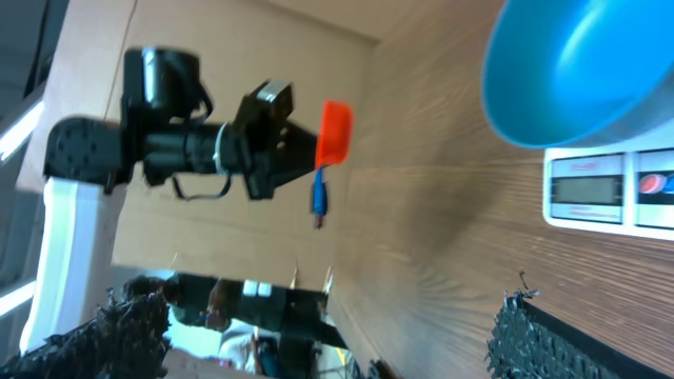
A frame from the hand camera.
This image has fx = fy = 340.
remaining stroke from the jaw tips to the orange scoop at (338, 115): 24.5 centimetres
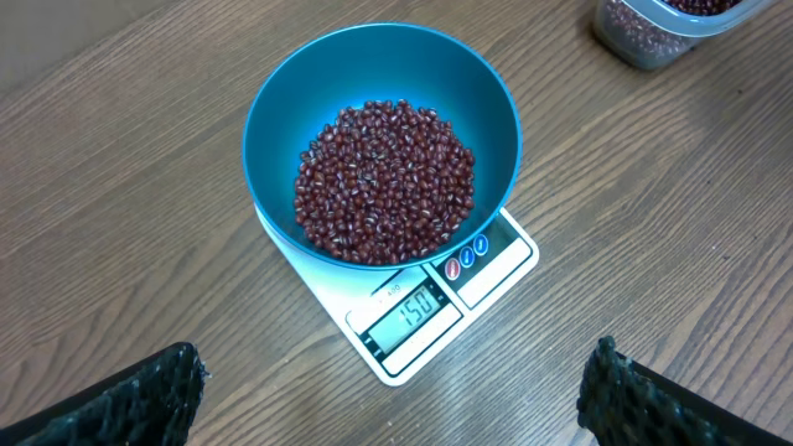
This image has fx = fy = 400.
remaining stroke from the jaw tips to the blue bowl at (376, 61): 23.8 centimetres
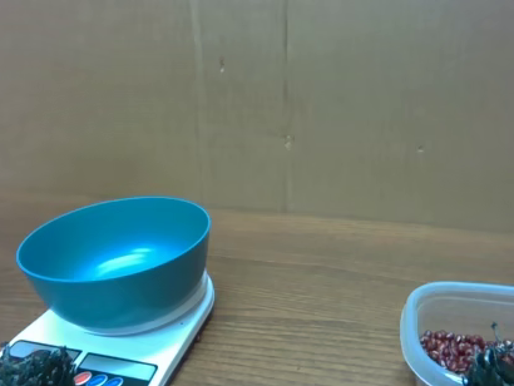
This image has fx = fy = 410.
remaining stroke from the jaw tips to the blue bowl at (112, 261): 30.5 centimetres
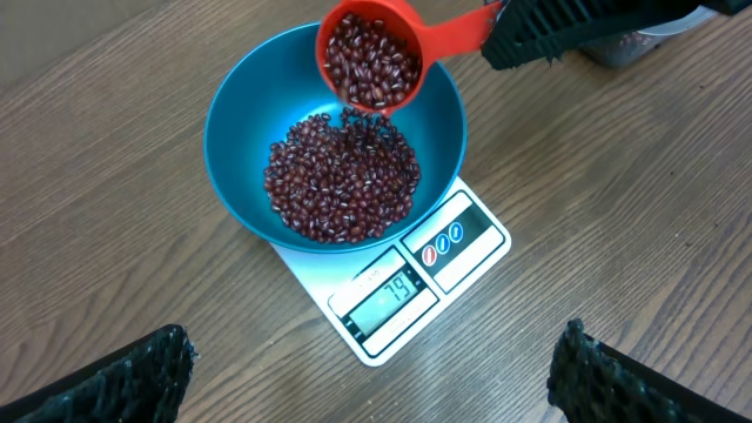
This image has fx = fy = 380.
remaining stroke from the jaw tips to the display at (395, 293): 16.4 centimetres
